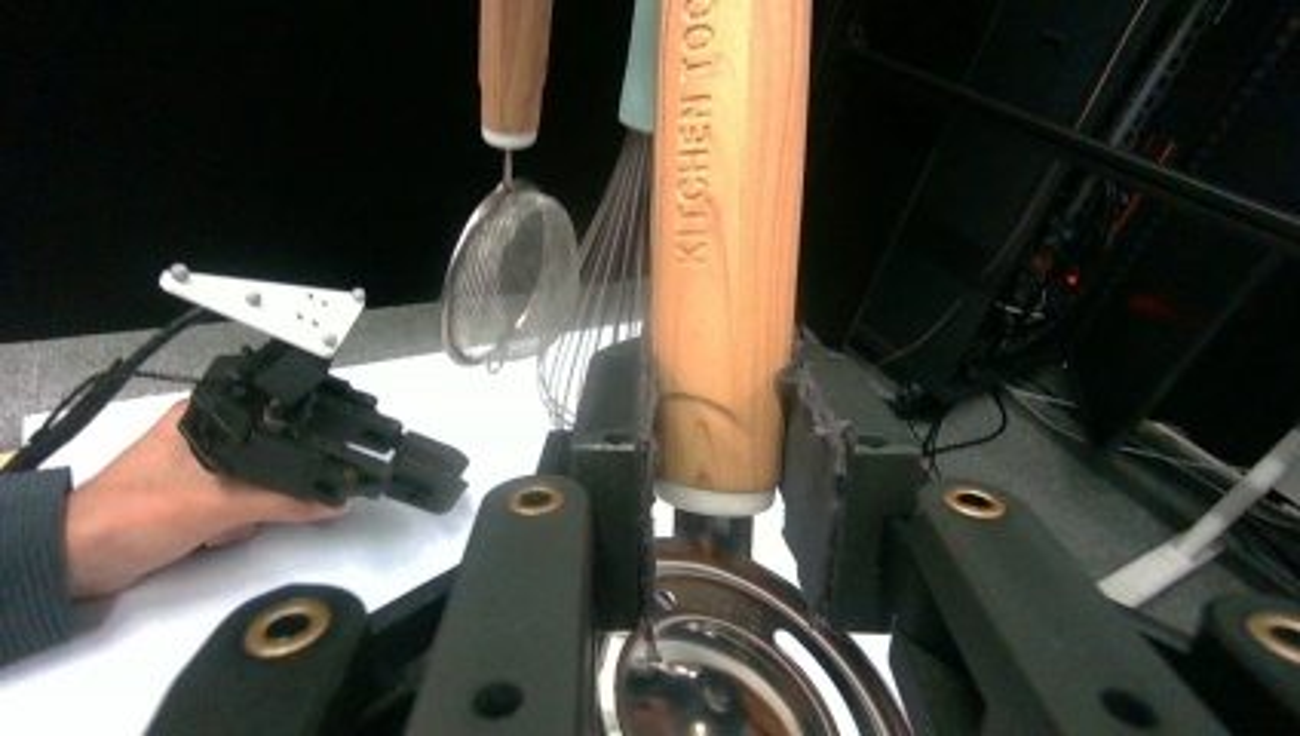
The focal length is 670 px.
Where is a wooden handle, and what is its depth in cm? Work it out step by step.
Pixel: (734, 44)
Endpoints: (653, 252), (794, 259)
Span in the image = √((794 − 653)² + (259 − 252)²) = 141 px
Real span ≈ 2.1 cm
Depth = focal length × real span / span in the image = 670 × 2.1 / 141 = 10.0 cm
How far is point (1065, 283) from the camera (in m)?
1.83
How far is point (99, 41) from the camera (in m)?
0.97
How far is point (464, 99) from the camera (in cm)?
129.0
